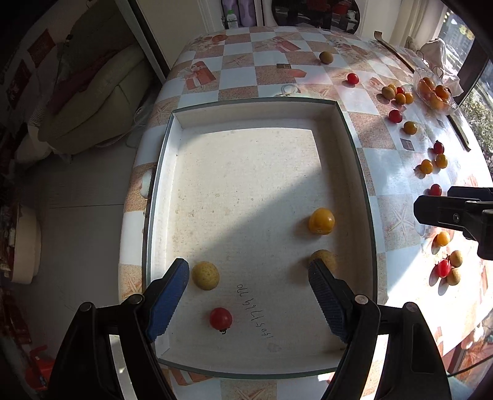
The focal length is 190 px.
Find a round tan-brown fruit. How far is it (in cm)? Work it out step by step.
Pixel: (204, 272)
Opposite edges: (198, 262), (212, 289)
Span in the image = √((212 - 198)² + (289 - 262)²) = 30 px
Physical span ≈ 2.7 cm
Depth = focal length × physical span / span in the image = 190 × 2.7 / 30 = 17.1 cm
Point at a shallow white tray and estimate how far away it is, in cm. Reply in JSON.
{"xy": [243, 174], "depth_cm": 20.7}
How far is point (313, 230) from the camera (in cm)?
17.1
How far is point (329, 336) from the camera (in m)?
0.150
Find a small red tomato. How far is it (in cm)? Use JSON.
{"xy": [221, 320], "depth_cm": 15.0}
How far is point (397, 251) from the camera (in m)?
0.166
